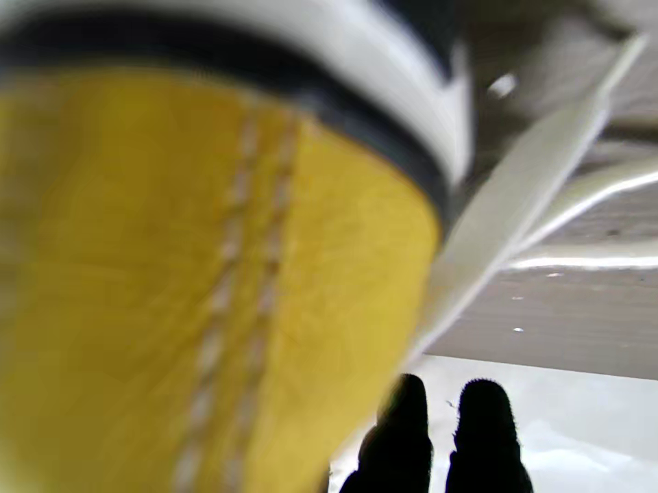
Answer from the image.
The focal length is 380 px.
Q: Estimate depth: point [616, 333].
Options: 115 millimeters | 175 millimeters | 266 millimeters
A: 266 millimeters
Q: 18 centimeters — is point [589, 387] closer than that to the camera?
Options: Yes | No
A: No
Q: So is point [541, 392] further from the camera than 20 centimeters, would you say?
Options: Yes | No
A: Yes
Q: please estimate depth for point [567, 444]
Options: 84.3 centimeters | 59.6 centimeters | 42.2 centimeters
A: 42.2 centimeters
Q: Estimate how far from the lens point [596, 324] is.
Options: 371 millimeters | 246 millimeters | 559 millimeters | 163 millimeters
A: 246 millimeters
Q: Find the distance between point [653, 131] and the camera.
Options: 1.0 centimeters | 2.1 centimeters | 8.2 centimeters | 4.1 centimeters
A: 8.2 centimeters
